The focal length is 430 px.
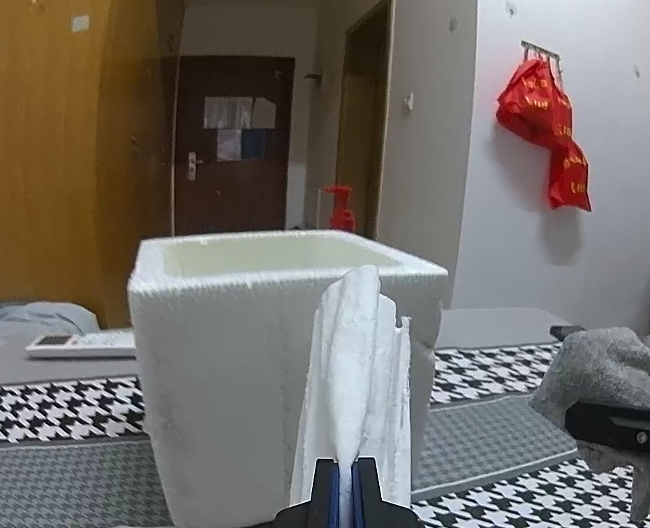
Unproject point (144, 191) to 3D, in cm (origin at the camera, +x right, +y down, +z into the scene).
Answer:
(-98.1, -43.5, 221.5)

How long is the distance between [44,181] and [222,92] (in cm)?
266.8

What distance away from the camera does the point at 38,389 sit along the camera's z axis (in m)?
0.392

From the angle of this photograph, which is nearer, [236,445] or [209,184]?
[236,445]

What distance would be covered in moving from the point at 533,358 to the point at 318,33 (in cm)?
375.3

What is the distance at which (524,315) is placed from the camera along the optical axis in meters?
0.698

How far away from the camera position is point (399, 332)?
6.42 inches

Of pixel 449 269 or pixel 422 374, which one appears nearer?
pixel 422 374

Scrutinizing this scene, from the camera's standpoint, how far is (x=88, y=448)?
0.305 meters

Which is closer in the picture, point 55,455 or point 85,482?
point 85,482

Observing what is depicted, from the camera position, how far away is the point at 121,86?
57.66 inches

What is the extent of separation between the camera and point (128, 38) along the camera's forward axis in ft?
4.787

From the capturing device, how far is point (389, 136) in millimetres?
2124

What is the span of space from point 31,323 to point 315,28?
3.524 metres

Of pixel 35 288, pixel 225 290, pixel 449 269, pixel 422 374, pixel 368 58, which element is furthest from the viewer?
pixel 368 58

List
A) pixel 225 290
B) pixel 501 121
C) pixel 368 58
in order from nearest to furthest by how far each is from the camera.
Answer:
1. pixel 225 290
2. pixel 501 121
3. pixel 368 58

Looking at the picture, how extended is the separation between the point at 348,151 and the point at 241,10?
6.333 feet

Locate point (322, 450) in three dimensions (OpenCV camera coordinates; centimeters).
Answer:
(-0.1, 5.5, 11.8)

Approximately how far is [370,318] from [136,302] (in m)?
0.111

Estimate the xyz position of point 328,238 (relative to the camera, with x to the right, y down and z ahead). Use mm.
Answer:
(3, -22, 377)

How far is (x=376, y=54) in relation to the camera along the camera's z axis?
2466mm

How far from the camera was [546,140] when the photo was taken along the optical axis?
4.655ft

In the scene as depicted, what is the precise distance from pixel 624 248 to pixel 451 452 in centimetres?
196.4
